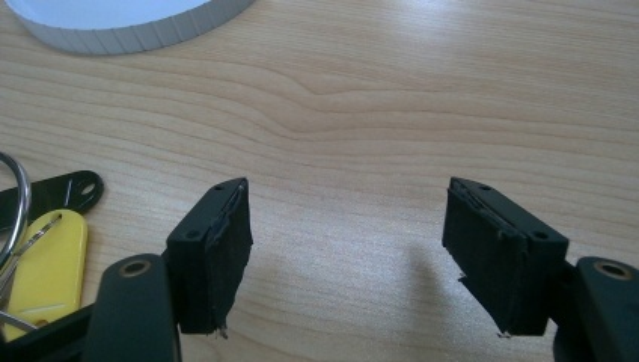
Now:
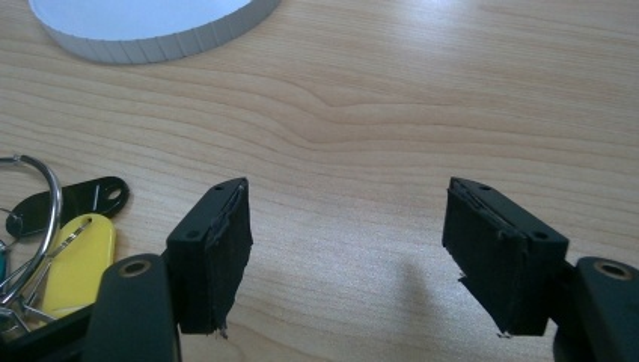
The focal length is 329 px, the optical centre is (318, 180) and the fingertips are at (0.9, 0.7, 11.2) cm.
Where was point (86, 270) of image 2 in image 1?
[56, 269]
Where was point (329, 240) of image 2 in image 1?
[311, 233]
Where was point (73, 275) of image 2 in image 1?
[41, 274]
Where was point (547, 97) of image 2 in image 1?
[541, 81]
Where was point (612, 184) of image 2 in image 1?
[608, 171]
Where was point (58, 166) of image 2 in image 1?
[30, 161]
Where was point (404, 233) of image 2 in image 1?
[390, 224]
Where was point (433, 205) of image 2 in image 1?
[421, 195]
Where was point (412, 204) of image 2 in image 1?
[399, 194]
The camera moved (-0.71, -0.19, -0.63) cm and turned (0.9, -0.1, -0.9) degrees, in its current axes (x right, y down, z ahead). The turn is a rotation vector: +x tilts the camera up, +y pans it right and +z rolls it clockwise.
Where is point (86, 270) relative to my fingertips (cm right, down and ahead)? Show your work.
Same point in image 1: (56, 269)
Lens distortion: small
With the camera's turn undone = (56, 269) rotated by (-0.9, 0.1, 0.9) degrees = (54, 270)
Shift in x = 54 - 86 = -32 px
Pixels from centre = 54 - 318 = -264 px
Depth = (focal length * move right - pixels from centre * move ahead) / shift = (329 * (-0.71) - (-264) * (-0.63)) / (-32) = (-233.59 - 166.32) / (-32) = -399.91 / (-32) = 12.5 cm
Right of the camera = (x - centre x) * depth / focal length = (86 - 318) * 12.5 / 329 = -8.8 cm
Down from the camera = (y - centre y) * depth / focal length = (270 - 180) * 12.5 / 329 = 3.4 cm
Offset = (right, down, depth) - fingertips = (-8.8, 3.4, 12.5) - (0.9, 0.7, 11.2) = (-9.7, 2.7, 1.3) cm
If I closed now, would that point be between the fingertips? no
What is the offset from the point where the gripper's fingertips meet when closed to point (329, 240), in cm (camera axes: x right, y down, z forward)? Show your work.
Same point in image 1: (311, 233)
Lens distortion: small
With the camera's turn undone = (311, 233) rotated by (-0.9, 0.1, 0.9) degrees = (311, 238)
Shift in x = 311 - 329 = -18 px
Pixels from centre = 311 - 318 = -7 px
Depth = (focal length * move right - pixels from centre * move ahead) / shift = (329 * (-0.71) - (-7) * (-0.63)) / (-18) = (-233.59 - 4.41) / (-18) = -238 / (-18) = 13.2 cm
Right of the camera = (x - centre x) * depth / focal length = (329 - 318) * 13.2 / 329 = 0.4 cm
Down from the camera = (y - centre y) * depth / focal length = (240 - 180) * 13.2 / 329 = 2.4 cm
Offset = (right, down, depth) - fingertips = (0.4, 2.4, 13.2) - (0.9, 0.7, 11.2) = (-0.5, 1.7, 2.0) cm
If I closed now, would that point be between the fingertips? no
